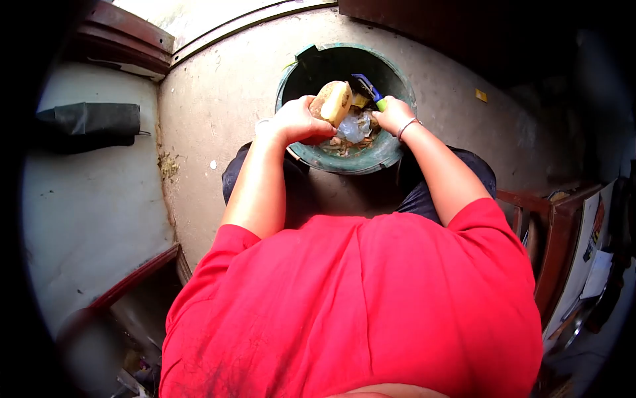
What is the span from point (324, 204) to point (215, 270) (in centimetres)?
62.7

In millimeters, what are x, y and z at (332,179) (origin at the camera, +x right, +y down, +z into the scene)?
(-8, -101, 776)

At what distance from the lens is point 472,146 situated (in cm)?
74.9

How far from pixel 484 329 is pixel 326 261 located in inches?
6.44

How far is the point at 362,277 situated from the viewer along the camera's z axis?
0.591 feet

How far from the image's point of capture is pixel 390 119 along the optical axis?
353 millimetres

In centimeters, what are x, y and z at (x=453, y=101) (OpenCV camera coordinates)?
(53.2, -46.3, 71.0)

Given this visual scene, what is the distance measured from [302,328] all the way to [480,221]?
26.1 cm

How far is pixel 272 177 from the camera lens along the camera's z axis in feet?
0.899

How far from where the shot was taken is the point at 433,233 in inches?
8.51

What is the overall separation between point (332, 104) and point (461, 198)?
0.262 meters

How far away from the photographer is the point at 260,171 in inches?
10.41

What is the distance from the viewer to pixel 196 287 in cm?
16.7

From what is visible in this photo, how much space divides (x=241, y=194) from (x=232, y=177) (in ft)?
0.238

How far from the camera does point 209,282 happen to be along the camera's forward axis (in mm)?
172

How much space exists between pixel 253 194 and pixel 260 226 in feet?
0.140

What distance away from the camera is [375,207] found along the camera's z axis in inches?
32.62

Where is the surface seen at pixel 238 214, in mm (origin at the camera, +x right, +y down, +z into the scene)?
(-125, 11, 248)
